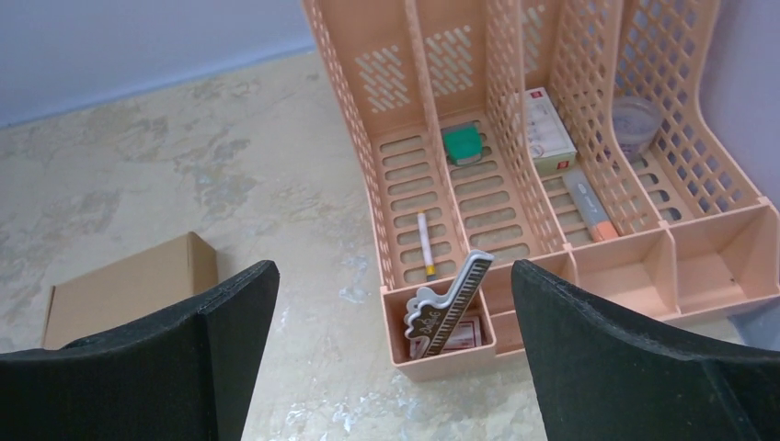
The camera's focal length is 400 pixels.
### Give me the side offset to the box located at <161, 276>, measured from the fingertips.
26.4cm to the left.

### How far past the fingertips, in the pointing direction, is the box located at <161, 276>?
15.4cm.

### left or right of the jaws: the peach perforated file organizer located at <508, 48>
Right.

